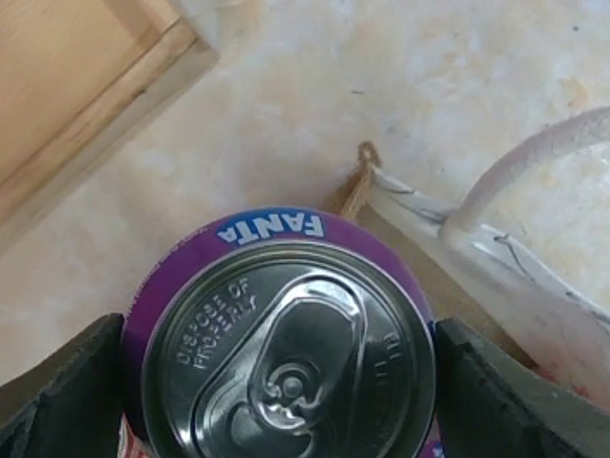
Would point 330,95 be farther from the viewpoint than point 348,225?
yes

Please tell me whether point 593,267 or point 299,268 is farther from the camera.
That's point 593,267.

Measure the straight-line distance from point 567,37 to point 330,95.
About 144 mm.

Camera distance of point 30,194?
Roughly 388 mm.

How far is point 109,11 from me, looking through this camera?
I'd estimate 425 mm.

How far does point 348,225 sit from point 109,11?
They're about 349 mm apart.

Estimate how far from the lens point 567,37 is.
About 406 mm from the camera.

